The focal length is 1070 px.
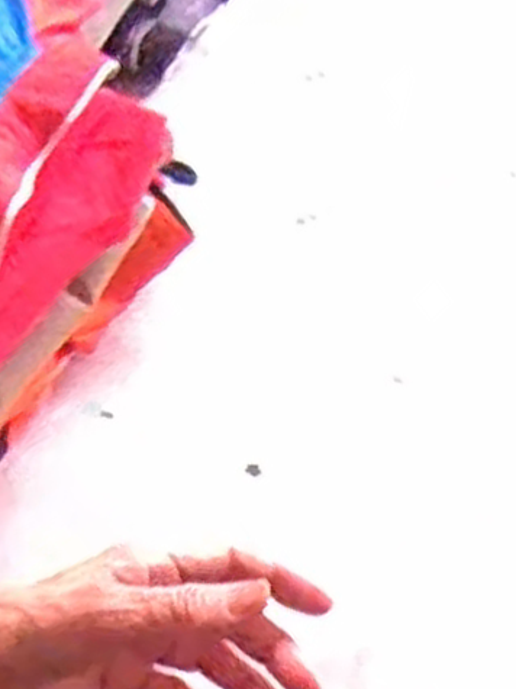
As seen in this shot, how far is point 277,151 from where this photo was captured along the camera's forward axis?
2.484ft

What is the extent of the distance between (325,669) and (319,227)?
0.31m

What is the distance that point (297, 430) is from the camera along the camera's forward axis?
1.989ft

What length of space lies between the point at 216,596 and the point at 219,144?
16.69 inches

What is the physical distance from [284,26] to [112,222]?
1.150 feet

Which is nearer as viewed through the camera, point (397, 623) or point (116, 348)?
point (397, 623)

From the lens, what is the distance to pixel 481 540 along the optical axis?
0.56 metres

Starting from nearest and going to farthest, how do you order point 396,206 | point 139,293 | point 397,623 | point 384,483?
1. point 397,623
2. point 384,483
3. point 139,293
4. point 396,206

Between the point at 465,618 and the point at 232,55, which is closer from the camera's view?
the point at 465,618

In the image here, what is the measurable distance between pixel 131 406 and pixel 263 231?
154mm

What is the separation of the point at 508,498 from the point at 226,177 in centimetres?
28.6

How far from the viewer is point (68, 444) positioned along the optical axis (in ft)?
1.96

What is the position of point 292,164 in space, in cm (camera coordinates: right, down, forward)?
(2.3, -12.3, 75.1)

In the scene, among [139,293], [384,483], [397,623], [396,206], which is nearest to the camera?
[397,623]

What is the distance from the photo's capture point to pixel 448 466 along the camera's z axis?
1.955 ft

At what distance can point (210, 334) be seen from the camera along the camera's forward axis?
63.9 cm

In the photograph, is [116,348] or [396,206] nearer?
[116,348]

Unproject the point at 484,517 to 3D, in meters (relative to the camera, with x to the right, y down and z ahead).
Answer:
(0.123, 0.093, 0.573)

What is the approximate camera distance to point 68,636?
0.38 meters

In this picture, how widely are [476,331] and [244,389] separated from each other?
0.15 meters

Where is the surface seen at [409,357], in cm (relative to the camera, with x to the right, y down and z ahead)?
(9.1, 0.8, 64.8)

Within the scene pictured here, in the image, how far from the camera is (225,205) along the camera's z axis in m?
0.70

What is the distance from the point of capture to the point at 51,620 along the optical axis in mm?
385
